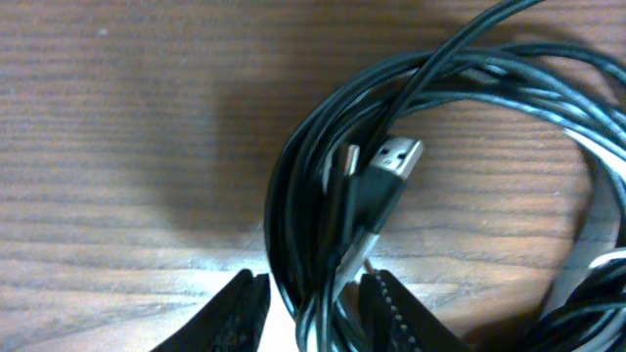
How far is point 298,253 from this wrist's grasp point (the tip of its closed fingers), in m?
0.011

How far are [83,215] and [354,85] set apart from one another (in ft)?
0.346

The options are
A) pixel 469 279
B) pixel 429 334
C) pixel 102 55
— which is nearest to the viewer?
pixel 429 334

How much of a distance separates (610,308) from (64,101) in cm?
20.4

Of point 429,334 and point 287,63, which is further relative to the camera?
point 287,63

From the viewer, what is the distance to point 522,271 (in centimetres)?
12.6

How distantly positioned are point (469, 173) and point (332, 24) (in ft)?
0.239

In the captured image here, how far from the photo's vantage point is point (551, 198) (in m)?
0.122

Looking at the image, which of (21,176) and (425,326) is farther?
(21,176)

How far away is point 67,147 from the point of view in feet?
0.356

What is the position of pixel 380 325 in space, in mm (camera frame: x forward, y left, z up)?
(84, -17, -39)

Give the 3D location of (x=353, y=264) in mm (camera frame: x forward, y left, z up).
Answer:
(92, -11, -25)

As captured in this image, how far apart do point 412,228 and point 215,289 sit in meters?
0.078

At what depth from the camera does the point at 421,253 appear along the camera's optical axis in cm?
12.3

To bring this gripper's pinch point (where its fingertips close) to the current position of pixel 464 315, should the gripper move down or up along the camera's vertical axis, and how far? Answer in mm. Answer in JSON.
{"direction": "down", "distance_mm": 23}

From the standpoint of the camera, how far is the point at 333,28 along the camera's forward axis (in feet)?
0.350

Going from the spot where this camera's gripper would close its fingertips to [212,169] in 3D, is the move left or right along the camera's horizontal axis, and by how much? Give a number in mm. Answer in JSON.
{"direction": "left", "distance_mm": 36}

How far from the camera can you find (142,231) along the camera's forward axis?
0.115m

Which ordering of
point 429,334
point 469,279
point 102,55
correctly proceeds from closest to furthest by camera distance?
point 429,334, point 102,55, point 469,279

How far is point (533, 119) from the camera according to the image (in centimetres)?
11.6

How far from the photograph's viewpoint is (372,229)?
9.1cm

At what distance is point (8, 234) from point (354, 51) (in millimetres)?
139

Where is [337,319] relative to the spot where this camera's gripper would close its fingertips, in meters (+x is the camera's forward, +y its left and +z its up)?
(0.014, -0.009, -0.015)

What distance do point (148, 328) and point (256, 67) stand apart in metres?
0.106

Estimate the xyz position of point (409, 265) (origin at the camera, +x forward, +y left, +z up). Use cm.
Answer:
(12.3, -3.6, -3.4)

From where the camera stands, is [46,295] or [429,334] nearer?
[429,334]

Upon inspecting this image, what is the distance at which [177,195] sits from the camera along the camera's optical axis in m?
0.114
